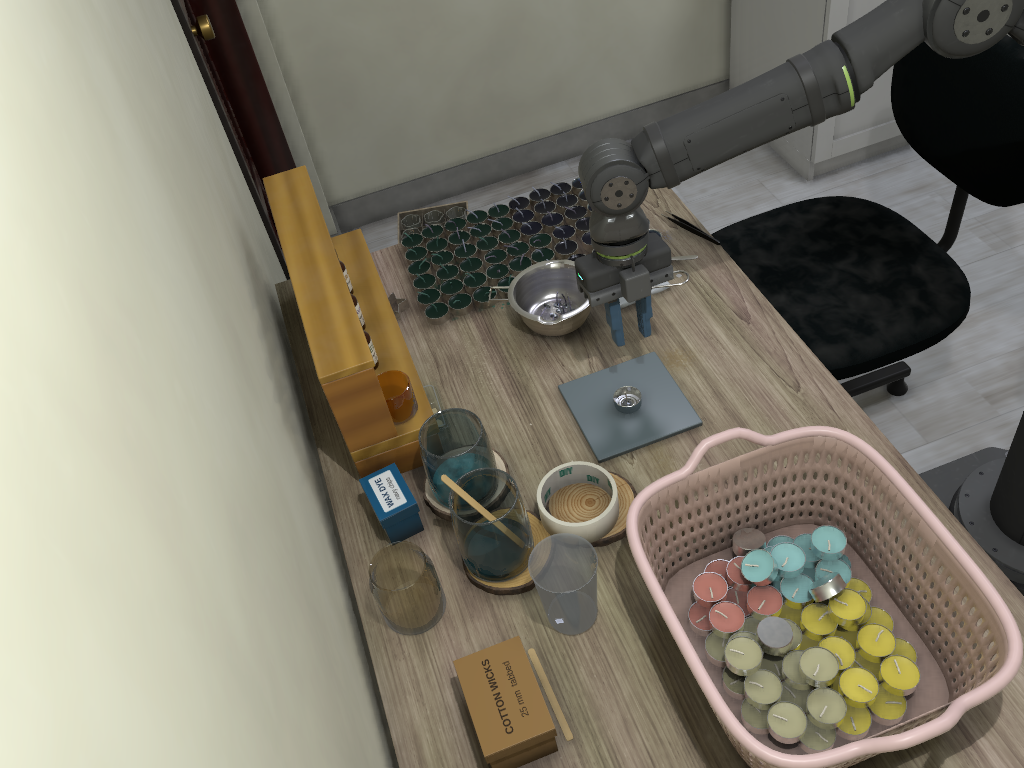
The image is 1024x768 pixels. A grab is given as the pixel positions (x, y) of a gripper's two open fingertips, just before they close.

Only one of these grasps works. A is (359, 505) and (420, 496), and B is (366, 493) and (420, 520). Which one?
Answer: A

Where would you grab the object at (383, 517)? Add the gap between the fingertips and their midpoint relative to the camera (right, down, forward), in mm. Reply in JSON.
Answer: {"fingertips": [[366, 517], [418, 492]], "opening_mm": 72, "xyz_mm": [-151, 153, 1183]}

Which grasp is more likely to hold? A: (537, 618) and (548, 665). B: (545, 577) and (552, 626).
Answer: B

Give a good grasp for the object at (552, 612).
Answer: [[531, 609], [608, 588]]

